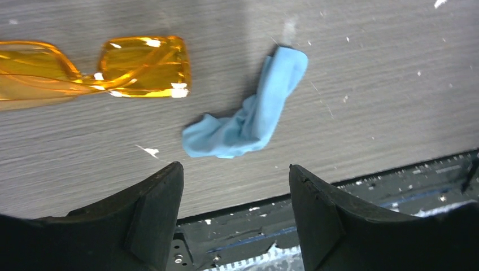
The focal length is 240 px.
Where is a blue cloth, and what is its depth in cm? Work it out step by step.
Pixel: (223, 138)
Opposite edges: (204, 156), (307, 65)
Size in the image = √((307 − 204)² + (156 − 65)²) = 137 px
Real size ≈ 11.6 cm
Distance = focal length × real size / size in the image = 240 × 11.6 / 137 = 20.3 cm
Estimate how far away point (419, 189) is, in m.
0.350
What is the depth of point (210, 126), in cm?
21.3
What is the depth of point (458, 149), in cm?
32.0
